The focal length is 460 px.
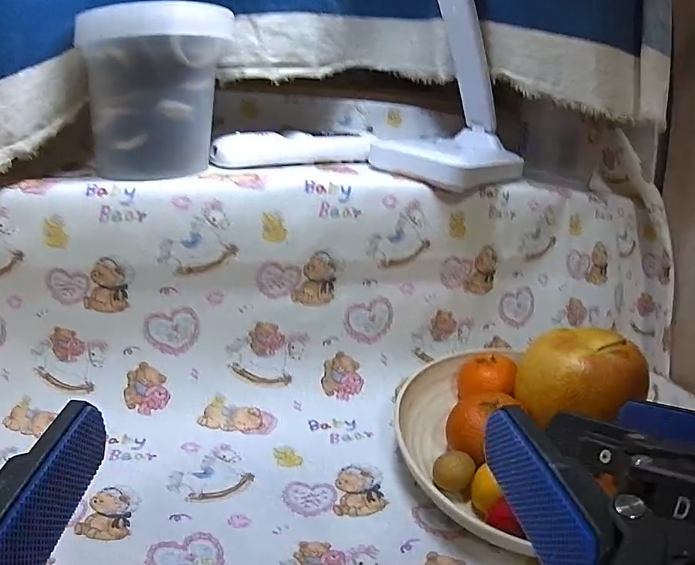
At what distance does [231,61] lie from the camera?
0.941ft

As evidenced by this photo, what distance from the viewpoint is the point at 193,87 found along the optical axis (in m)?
0.247

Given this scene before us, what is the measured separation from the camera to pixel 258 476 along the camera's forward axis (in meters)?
0.234

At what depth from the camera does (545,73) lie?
11.84 inches

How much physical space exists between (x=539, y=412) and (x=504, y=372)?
2.02 inches

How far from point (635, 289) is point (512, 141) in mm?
201

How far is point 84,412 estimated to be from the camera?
93mm

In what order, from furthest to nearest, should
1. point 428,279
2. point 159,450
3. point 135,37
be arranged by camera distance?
point 428,279 > point 159,450 > point 135,37

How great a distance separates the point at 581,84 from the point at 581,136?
0.246 feet

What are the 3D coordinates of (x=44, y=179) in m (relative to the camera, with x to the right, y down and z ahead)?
(-0.184, -0.063, 0.232)

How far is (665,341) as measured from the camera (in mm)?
379

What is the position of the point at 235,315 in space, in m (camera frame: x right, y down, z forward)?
(-0.072, 0.021, 0.287)

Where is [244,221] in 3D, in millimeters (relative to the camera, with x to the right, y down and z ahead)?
(-61, -36, 267)

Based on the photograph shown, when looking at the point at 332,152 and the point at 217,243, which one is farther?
the point at 332,152

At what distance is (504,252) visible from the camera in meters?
0.346

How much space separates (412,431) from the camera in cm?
26.7

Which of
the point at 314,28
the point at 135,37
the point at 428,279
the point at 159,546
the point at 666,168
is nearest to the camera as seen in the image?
the point at 159,546

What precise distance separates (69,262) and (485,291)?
0.970 ft

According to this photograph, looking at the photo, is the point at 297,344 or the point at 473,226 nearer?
the point at 297,344

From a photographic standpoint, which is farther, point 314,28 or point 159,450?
point 314,28

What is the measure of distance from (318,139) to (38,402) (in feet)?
0.894

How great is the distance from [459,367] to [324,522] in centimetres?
16.2

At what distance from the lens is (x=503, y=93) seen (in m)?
0.392
